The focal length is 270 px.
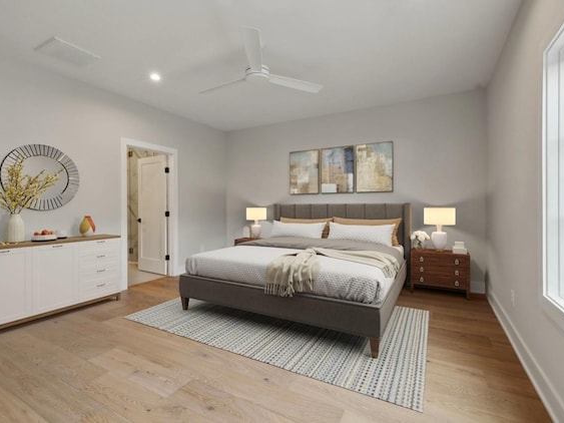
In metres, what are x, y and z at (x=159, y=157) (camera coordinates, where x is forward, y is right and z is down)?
(4.69, -2.11, -0.93)

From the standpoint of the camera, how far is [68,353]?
2.15 meters

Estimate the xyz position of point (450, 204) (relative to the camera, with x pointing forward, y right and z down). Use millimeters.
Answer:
(3706, 2353, -91)

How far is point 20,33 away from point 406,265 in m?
4.81

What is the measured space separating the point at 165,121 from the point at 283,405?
425 centimetres

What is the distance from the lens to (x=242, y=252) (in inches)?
122

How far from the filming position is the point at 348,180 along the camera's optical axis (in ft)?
14.3

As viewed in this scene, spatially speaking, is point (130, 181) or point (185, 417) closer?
point (185, 417)

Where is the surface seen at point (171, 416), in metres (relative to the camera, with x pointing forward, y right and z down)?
(1.50, -0.61, 1.13)

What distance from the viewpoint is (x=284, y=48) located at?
2625 mm

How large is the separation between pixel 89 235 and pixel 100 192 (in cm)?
60

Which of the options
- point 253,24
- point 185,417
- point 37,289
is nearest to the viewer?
point 185,417

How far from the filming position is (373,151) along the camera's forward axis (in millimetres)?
4182

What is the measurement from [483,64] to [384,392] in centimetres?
335

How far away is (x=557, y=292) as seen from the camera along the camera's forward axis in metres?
1.50

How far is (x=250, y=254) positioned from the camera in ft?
9.70

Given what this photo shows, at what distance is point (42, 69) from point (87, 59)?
2.30ft

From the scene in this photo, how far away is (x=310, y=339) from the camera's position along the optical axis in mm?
2348

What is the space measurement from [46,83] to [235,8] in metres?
2.50

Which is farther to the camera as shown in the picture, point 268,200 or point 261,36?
point 268,200

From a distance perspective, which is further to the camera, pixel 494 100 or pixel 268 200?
pixel 268 200

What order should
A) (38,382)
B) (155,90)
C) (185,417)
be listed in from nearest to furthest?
(185,417)
(38,382)
(155,90)

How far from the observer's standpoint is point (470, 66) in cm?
293
